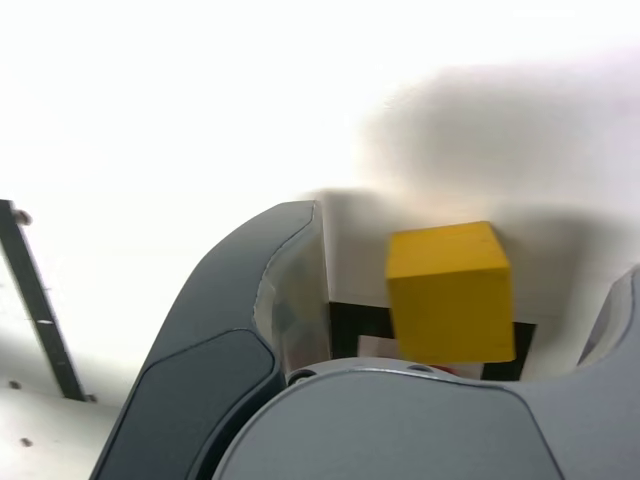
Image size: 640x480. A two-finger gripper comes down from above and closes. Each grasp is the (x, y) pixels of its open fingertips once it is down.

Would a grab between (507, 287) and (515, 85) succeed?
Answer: No

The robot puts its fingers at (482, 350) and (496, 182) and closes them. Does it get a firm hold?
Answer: Yes

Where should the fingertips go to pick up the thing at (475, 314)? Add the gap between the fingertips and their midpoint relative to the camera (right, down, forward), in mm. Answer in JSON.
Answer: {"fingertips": [[369, 286], [527, 269]], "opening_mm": 64, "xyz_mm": [54, 16, 164]}

